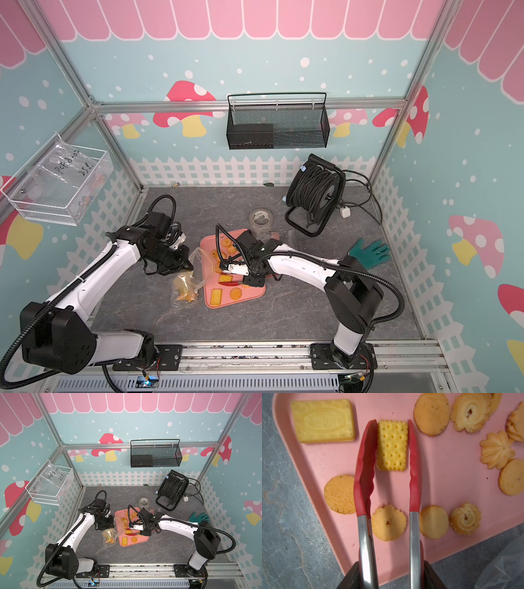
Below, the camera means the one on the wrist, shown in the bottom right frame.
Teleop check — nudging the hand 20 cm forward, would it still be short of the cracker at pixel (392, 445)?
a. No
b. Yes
a
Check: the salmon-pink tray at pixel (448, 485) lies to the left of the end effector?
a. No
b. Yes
a
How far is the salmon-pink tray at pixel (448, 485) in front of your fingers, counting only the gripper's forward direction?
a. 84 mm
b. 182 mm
a
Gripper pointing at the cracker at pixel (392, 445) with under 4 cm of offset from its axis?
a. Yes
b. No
b
